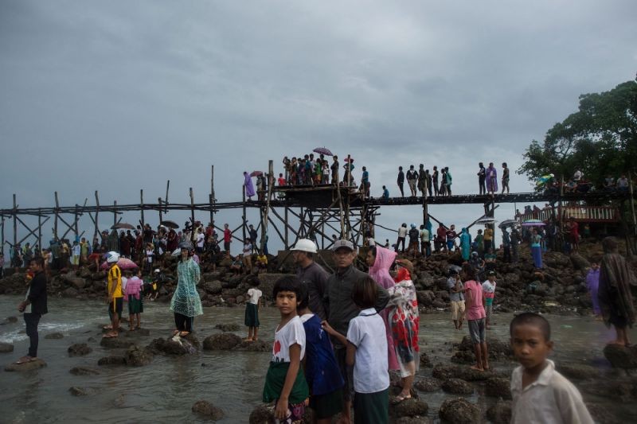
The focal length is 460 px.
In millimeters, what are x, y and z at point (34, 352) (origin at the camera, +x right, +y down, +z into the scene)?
(-4477, 2223, 7180)

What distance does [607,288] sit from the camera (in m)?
6.81

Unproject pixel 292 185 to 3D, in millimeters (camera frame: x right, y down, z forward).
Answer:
(-1091, -1107, 19188)

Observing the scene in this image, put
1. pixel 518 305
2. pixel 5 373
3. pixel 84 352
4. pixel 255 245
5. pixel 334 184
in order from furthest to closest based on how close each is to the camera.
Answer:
pixel 255 245 → pixel 334 184 → pixel 518 305 → pixel 84 352 → pixel 5 373

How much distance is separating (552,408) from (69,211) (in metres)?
31.1

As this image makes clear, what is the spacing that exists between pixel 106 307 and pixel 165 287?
326 cm

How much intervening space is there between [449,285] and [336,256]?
1037 centimetres

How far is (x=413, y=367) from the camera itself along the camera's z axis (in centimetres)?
506

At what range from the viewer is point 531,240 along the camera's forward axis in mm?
21203

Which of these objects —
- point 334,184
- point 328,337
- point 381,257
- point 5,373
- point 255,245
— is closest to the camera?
point 328,337

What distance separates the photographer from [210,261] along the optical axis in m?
22.5

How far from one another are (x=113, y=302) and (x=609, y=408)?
8.70 m

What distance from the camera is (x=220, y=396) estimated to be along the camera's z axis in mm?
5625

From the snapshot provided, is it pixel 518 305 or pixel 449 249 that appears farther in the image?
pixel 449 249

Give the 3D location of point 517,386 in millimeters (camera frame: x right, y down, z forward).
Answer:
(1047, 919, 2398)

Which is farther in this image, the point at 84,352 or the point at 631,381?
the point at 84,352

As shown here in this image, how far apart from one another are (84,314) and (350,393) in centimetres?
1284

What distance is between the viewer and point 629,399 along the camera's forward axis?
5.21 m

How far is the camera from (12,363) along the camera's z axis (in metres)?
7.28

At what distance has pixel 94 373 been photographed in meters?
6.66

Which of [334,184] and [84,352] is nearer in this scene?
[84,352]

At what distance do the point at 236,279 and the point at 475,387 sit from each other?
14.6 meters

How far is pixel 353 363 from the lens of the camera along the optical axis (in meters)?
3.51
